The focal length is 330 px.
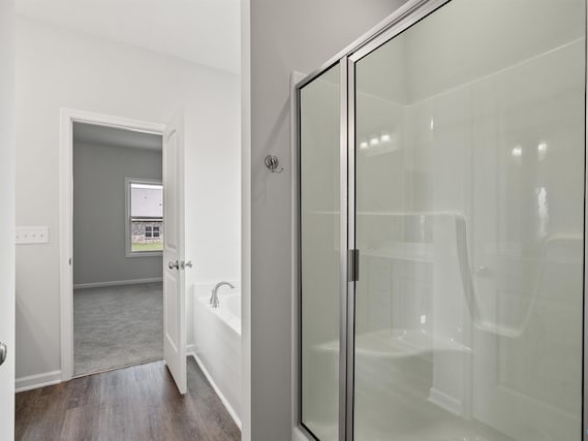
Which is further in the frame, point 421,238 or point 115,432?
point 115,432

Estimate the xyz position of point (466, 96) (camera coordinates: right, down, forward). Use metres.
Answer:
(0.48, -0.34, 0.89)

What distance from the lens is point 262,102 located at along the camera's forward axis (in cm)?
150

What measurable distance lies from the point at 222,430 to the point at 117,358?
1.48m

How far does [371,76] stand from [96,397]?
2638mm

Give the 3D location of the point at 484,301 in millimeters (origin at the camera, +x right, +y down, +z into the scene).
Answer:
(503, 213, 855)

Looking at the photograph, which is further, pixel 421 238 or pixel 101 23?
pixel 101 23

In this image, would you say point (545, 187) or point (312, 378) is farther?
point (312, 378)

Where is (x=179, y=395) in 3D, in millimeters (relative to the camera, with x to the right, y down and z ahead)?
(-804, 1226, 2301)

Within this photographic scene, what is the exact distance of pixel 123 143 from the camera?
600 cm

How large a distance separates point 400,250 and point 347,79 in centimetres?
69

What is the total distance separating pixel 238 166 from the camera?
3335mm

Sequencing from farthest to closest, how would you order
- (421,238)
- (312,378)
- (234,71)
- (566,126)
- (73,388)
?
(234,71) → (73,388) → (312,378) → (421,238) → (566,126)

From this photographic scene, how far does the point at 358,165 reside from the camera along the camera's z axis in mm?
1233

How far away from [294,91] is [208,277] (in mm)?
2155

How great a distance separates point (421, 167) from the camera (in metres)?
1.00

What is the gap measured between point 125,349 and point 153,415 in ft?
4.13

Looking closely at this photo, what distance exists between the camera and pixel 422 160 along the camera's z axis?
1.00 metres

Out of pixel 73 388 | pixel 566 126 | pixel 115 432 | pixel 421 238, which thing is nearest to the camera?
pixel 566 126

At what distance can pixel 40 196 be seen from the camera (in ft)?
8.14

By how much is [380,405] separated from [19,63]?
10.4 feet

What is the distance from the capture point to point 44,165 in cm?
249

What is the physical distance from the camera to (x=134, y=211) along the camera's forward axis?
22.4ft
